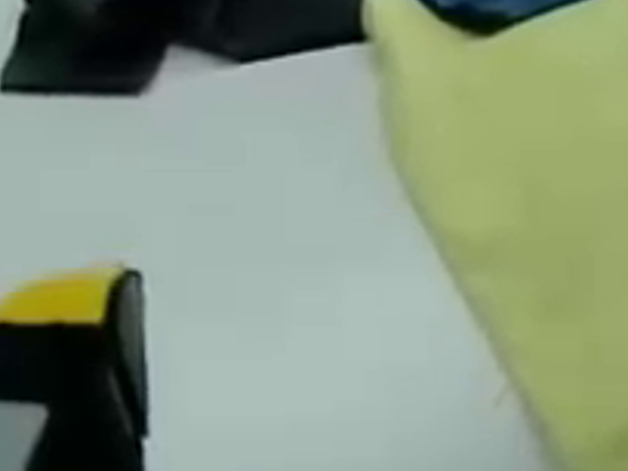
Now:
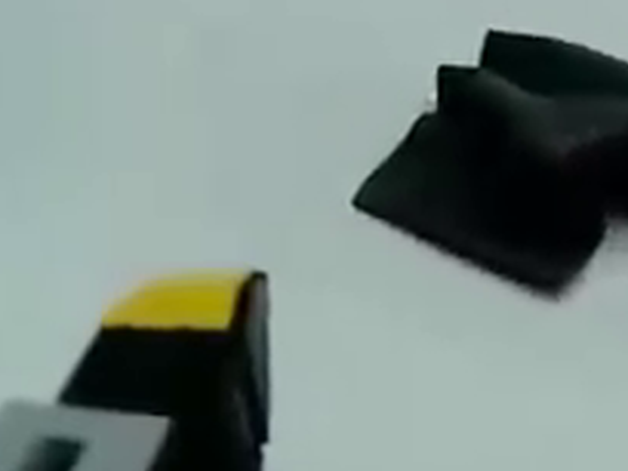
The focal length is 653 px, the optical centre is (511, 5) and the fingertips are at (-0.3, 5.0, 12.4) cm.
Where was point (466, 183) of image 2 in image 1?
[63, 52]
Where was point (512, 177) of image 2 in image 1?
[78, 38]
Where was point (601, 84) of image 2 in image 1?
out of view
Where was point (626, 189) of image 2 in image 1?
[156, 22]
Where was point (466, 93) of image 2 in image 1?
out of view
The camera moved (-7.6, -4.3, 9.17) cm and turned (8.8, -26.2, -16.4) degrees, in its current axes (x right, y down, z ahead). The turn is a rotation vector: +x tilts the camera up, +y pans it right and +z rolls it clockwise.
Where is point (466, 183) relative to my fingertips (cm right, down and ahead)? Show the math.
In image 1: (63, 52)
Lens distortion: too large to triangulate
Depth ≈ 23.8 cm
Right of the camera = (x − centre x) × depth / focal length = (466 − 511) × 23.8 / 653 = -1.6 cm
Down from the camera = (y − centre y) × depth / focal length = (183 − 5) × 23.8 / 653 = 6.5 cm
Offset = (right, down, depth) − fingertips = (-1.6, 6.5, 23.8) − (-0.3, 5.0, 12.4) = (-1.3, 1.5, 11.4) cm
Between the fingers? no
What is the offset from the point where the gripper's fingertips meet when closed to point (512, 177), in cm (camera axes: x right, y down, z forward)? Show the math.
In image 1: (78, 38)
Lens distortion: too large to triangulate
Depth ≈ 22.8 cm
Right of the camera = (x − centre x) × depth / focal length = (512 − 511) × 22.8 / 653 = 0.0 cm
Down from the camera = (y − centre y) × depth / focal length = (177 − 5) × 22.8 / 653 = 6.0 cm
Offset = (right, down, depth) − fingertips = (0.0, 6.0, 22.8) − (-0.3, 5.0, 12.4) = (0.3, 1.0, 10.4) cm
Between the fingers? no
